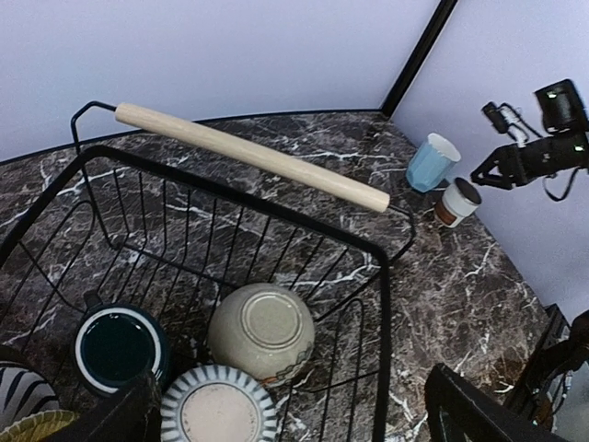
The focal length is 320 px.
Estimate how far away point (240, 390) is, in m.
0.221
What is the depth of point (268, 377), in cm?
27.1
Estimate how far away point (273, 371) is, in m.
0.269
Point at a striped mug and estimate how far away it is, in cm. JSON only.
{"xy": [219, 407], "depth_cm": 20.7}
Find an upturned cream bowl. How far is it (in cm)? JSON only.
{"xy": [263, 330], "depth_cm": 27.4}
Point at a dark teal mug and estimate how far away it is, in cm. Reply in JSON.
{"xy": [118, 348], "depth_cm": 20.4}
